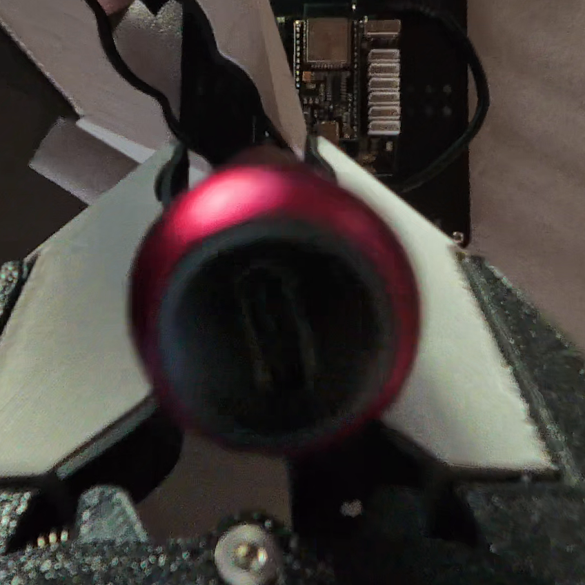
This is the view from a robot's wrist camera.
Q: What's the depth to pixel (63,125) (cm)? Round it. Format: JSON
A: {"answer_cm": 25}
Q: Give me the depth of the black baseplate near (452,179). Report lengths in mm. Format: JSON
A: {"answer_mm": 247}
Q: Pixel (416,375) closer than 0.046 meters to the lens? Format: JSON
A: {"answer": false}
